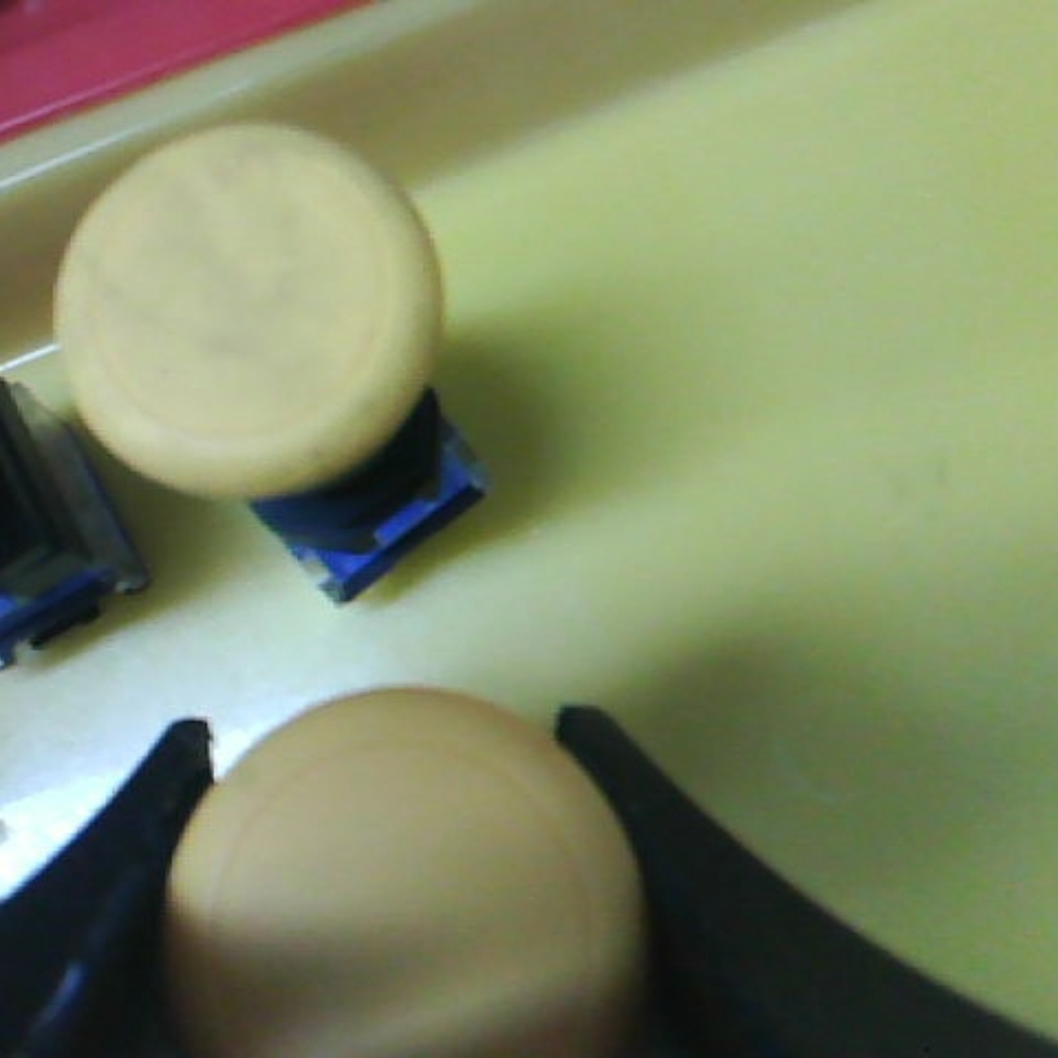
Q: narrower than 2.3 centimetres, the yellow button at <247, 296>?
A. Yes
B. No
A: B. No
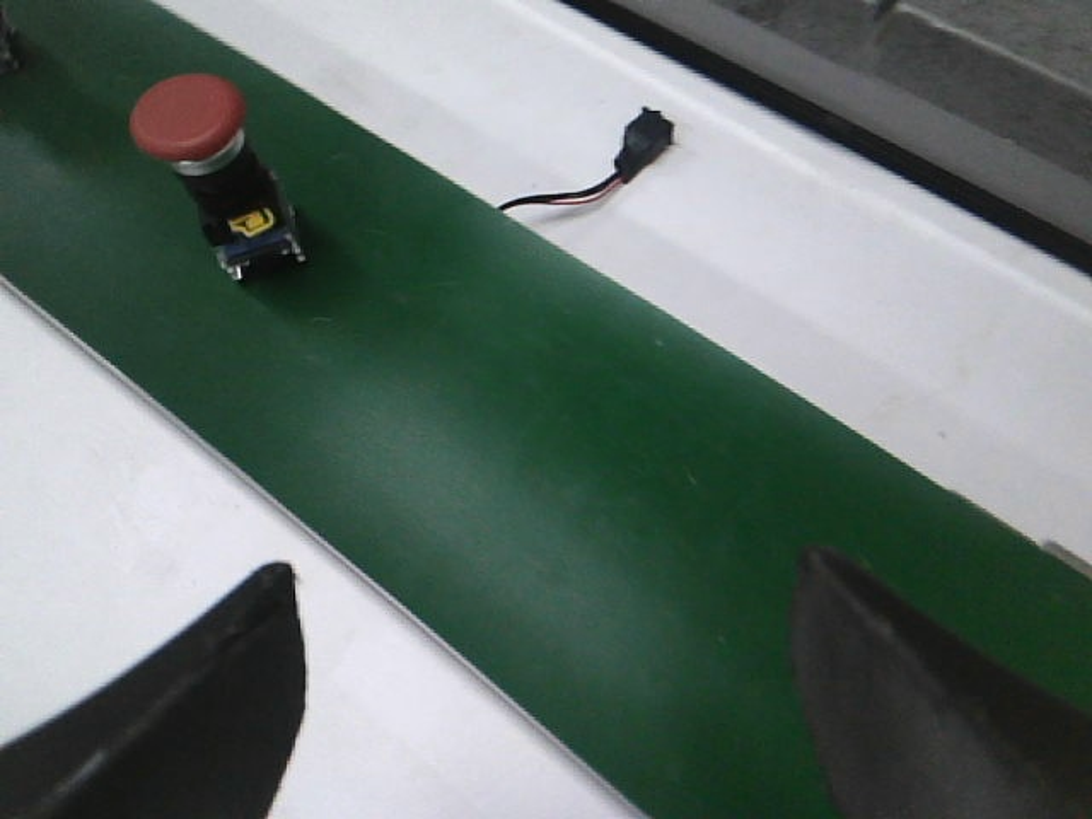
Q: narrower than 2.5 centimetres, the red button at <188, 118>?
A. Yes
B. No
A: B. No
